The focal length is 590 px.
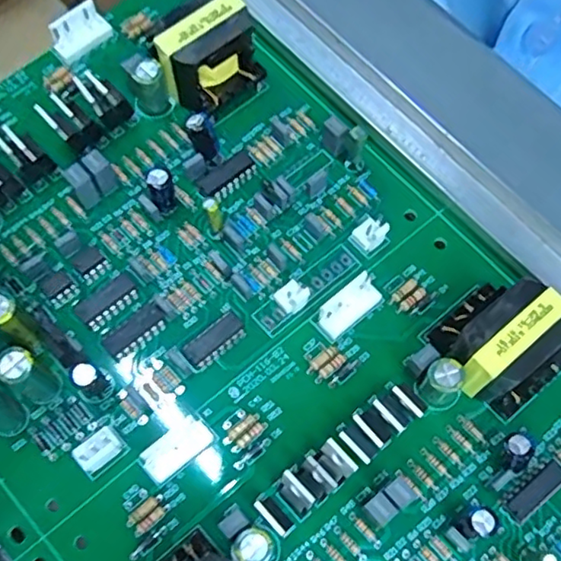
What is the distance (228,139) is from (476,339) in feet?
0.339

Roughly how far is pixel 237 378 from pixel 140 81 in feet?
0.325

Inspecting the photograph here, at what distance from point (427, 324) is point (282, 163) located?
70 millimetres

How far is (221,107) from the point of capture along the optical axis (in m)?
0.208

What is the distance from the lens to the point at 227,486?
0.501 ft

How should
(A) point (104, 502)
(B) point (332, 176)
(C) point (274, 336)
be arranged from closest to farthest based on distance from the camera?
(A) point (104, 502) → (C) point (274, 336) → (B) point (332, 176)

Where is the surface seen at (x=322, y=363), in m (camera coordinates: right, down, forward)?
(0.012, 0.025, 0.168)

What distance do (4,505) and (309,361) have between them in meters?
0.094

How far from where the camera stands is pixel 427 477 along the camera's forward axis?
15.4 centimetres

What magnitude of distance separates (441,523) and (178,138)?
144mm

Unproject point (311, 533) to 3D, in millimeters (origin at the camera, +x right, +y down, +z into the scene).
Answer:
(9, 68, 147)

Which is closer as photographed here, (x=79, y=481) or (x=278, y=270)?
(x=79, y=481)

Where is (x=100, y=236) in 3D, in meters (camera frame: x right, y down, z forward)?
(-0.056, -0.012, 0.188)

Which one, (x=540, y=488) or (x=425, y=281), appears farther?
(x=425, y=281)

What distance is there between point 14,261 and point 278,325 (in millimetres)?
84

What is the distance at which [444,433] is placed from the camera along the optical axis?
0.526 feet

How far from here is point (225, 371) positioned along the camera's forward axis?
0.553 feet

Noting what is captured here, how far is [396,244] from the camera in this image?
189 mm

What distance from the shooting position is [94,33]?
0.220 meters

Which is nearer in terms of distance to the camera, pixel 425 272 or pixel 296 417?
pixel 296 417

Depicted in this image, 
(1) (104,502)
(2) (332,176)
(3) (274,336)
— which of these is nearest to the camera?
(1) (104,502)

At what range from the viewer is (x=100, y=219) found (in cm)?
19.1

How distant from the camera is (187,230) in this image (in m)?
0.189
